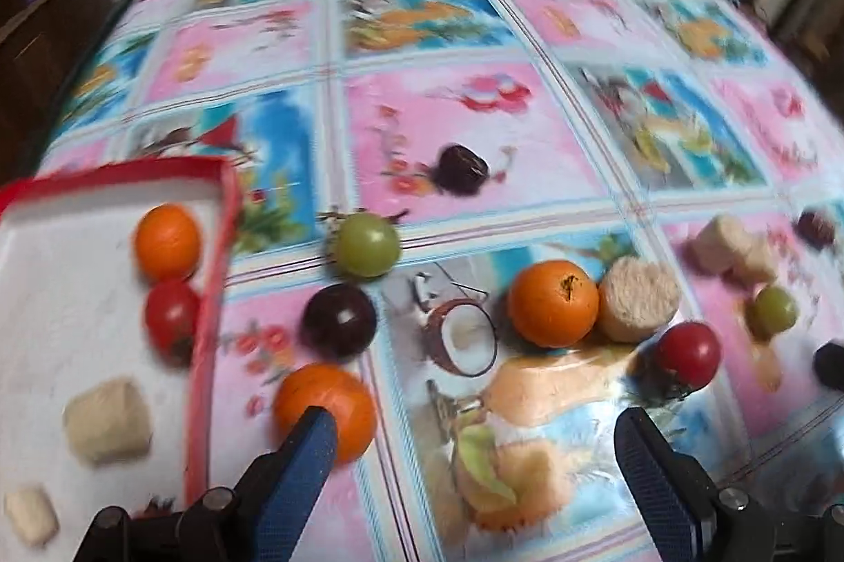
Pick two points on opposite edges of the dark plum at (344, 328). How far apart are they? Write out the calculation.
Physical span ~ 2.8 cm
Edges: (311, 295), (365, 349)
Span in the image = sqrt((365 - 311)**2 + (349 - 295)**2) = 76 px
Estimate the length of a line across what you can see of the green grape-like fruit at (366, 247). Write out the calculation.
Physical span ~ 2.7 cm
Edges: (334, 234), (397, 261)
Span in the image = sqrt((397 - 334)**2 + (261 - 234)**2) = 69 px
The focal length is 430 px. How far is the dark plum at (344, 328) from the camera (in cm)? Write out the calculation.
Depth = focal length * physical span / span in the image = 430 * 2.8 / 76 = 15.8 cm
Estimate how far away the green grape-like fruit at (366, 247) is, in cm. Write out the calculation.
Depth = focal length * physical span / span in the image = 430 * 2.7 / 69 = 16.8 cm
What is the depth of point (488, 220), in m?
0.20
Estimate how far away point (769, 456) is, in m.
0.16
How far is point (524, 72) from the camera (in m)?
0.25
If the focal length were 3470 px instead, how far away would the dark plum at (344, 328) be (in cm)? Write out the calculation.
Depth = focal length * physical span / span in the image = 3470 * 2.8 / 76 = 127.8 cm
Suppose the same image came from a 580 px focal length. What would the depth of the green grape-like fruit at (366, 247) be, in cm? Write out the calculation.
Depth = focal length * physical span / span in the image = 580 * 2.7 / 69 = 22.7 cm
